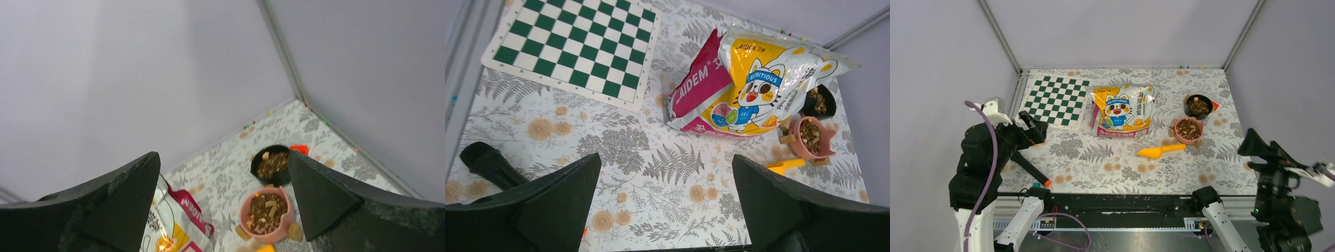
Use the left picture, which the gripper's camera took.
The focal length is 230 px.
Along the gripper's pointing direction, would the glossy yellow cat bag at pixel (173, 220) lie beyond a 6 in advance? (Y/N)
N
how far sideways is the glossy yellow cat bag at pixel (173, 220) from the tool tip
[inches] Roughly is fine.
left by 5 in
